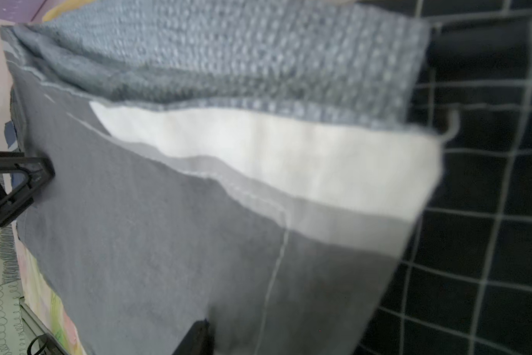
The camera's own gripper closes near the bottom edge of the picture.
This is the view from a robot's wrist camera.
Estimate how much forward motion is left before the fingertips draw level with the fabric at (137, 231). 3.3 cm
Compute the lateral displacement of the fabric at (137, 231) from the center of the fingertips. 5.8 cm left
